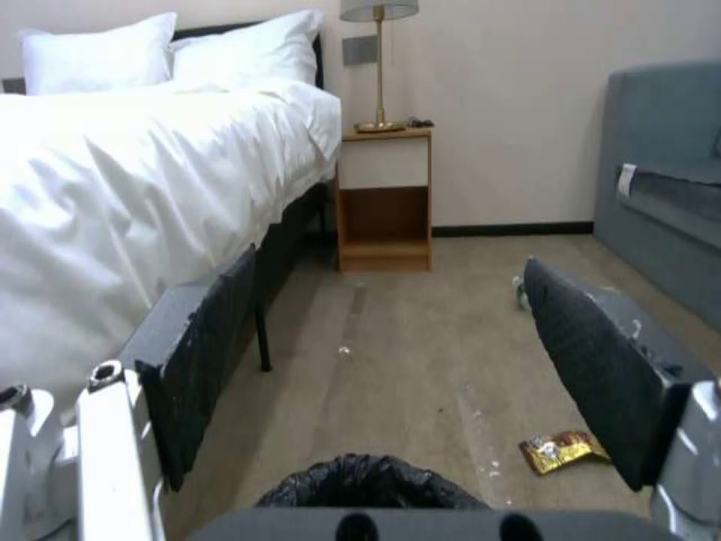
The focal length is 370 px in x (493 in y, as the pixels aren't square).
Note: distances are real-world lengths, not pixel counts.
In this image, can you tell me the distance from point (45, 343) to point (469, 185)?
1.791 m

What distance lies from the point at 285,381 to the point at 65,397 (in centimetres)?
71.7

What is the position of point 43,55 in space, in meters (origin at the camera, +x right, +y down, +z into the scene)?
(-1.442, -0.729, 1.655)

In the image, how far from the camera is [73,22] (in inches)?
72.59

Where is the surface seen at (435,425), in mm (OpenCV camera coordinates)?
(173, 268, 839)

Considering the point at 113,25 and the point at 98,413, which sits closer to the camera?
the point at 98,413

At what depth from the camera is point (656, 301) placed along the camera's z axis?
124.1cm

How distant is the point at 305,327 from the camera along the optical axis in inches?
49.13

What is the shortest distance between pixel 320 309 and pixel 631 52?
1.627 meters

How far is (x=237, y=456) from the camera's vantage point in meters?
0.805

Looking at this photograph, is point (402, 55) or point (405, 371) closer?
point (405, 371)

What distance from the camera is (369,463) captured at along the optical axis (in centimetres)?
37.7

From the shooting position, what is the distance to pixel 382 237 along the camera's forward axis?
70.44 inches

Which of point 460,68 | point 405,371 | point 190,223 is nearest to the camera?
point 190,223

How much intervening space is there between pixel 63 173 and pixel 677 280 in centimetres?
157.9

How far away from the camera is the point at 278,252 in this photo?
110.4cm

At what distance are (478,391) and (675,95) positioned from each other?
1402 mm

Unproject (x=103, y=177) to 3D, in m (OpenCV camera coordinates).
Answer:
(-0.263, -0.071, 0.372)

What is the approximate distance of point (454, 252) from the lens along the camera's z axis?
1727 mm

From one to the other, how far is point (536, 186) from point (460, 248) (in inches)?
17.83

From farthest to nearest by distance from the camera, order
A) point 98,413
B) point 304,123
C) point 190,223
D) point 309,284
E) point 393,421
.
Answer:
1. point 309,284
2. point 304,123
3. point 393,421
4. point 190,223
5. point 98,413

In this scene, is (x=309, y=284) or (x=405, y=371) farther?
(x=309, y=284)

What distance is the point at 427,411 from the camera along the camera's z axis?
0.881 m
